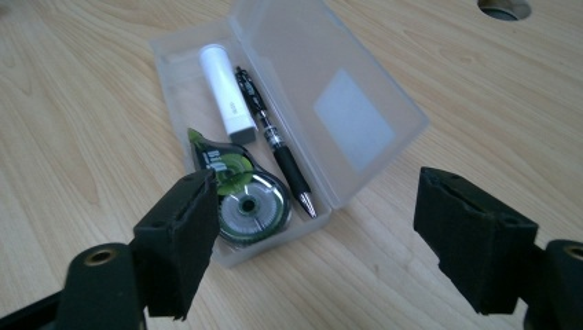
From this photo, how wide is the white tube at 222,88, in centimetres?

2.0 centimetres

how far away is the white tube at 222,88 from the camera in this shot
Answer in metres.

0.222 metres

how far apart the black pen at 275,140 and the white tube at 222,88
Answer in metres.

0.059 metres

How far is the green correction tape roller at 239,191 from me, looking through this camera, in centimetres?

18.2 centimetres

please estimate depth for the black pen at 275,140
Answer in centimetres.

20.8 centimetres

